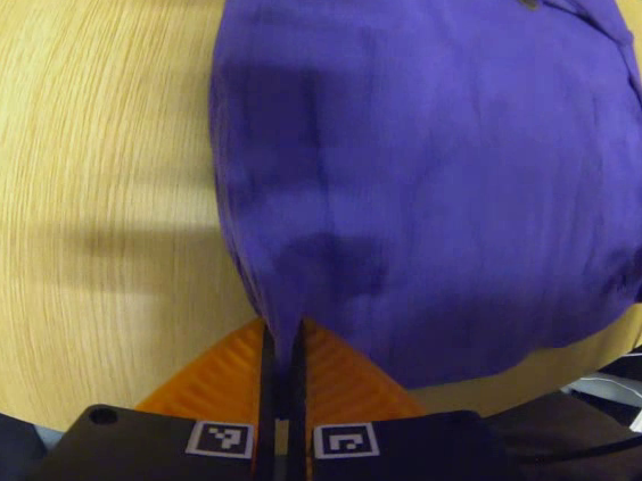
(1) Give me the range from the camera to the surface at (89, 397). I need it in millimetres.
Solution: 179 mm
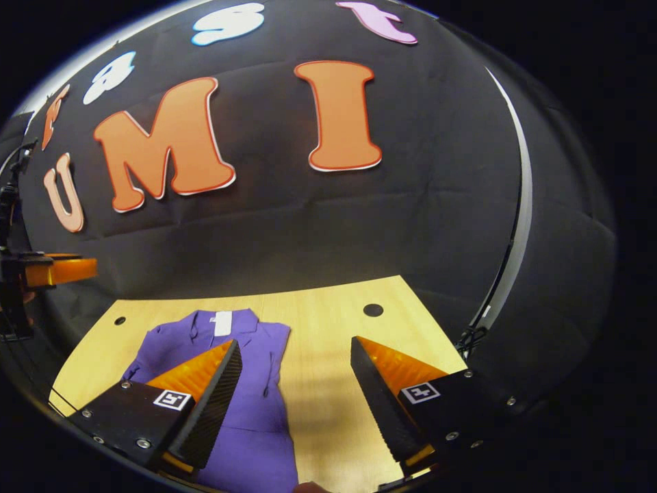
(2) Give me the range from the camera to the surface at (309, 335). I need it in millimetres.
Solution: 466 mm
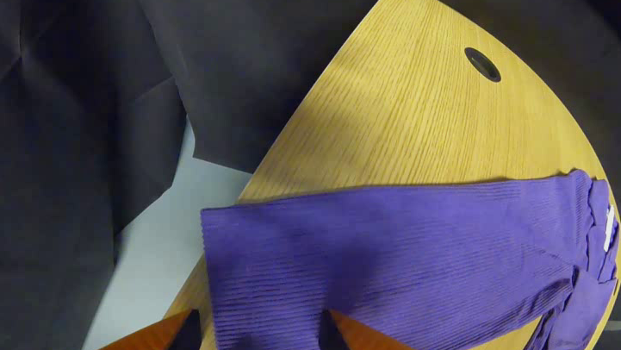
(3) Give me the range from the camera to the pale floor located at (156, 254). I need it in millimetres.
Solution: 689 mm
